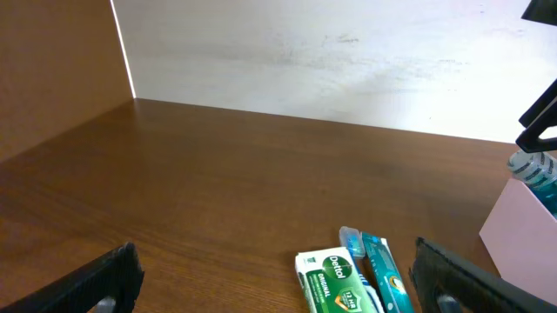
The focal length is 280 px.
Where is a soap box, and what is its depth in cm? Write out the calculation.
Pixel: (335, 294)
Opposite edges: (305, 294), (358, 275)
Size in the image = √((358 - 305)² + (294 - 275)²) = 56 px
Actual size ≈ 5.2 cm
Distance = focal length · actual size / size in the image = 280 · 5.2 / 56 = 26.0 cm
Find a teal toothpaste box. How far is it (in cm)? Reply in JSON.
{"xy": [395, 296], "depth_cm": 24.8}
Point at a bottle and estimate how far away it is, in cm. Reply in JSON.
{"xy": [533, 169], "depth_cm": 26.0}
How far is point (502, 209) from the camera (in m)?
0.302
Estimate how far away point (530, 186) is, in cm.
27.0
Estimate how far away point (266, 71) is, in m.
0.630
